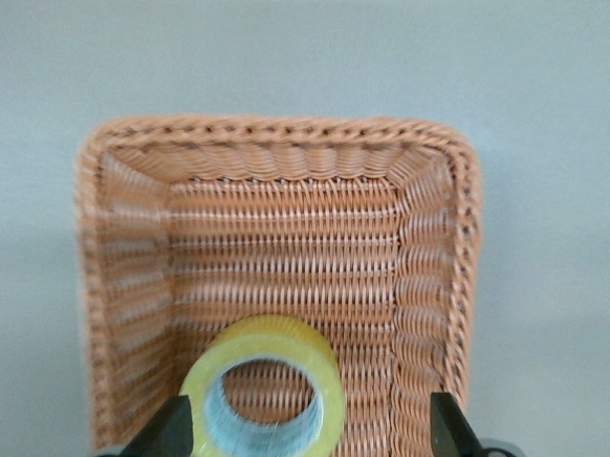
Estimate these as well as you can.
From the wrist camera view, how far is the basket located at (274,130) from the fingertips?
157 mm
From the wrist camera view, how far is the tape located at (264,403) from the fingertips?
176 mm
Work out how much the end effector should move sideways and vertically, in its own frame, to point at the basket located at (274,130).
left 26 mm / up 123 mm
